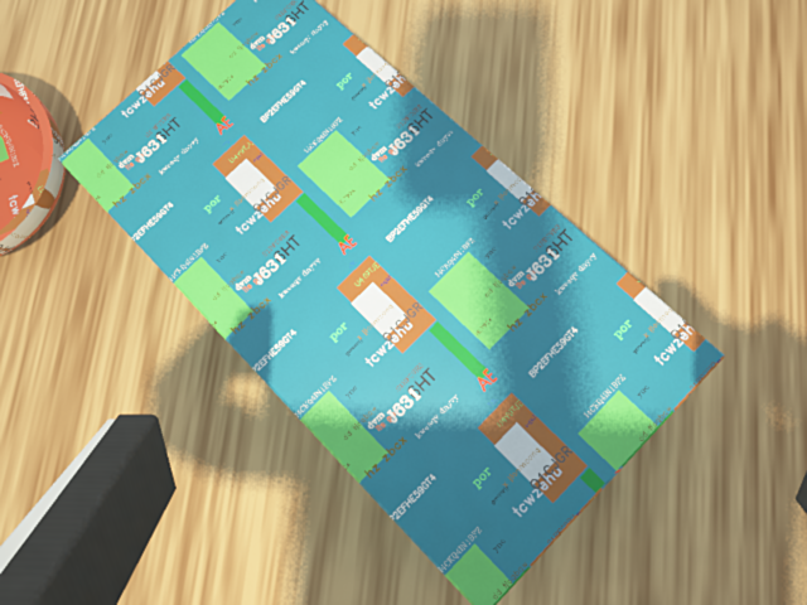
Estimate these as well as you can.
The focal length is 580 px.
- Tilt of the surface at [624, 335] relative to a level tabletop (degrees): 0
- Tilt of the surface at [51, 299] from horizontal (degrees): 0
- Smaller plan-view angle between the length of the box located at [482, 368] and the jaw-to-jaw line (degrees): 44
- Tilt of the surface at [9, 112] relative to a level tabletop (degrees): 49
